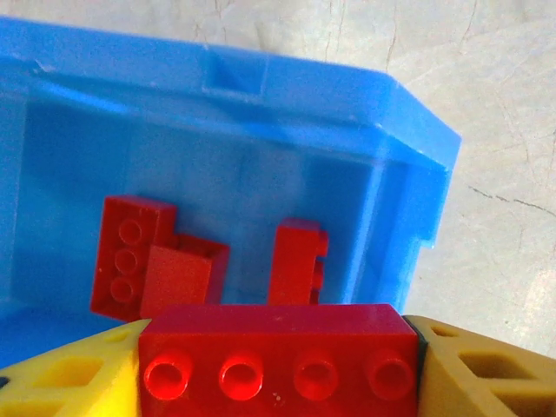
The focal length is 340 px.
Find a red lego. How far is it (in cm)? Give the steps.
Pixel: (234, 360)
Endpoints: (140, 360), (417, 360)
Apparent size = 417 - 140 = 277 px
Real size: about 6.1 cm
Distance from the camera = focal length * real size / apparent size = 340 * 6.1 / 277 = 7.5 cm
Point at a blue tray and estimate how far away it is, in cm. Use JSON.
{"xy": [377, 171], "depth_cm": 17.4}
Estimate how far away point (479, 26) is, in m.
0.163
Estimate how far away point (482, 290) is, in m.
0.176
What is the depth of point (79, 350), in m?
0.072
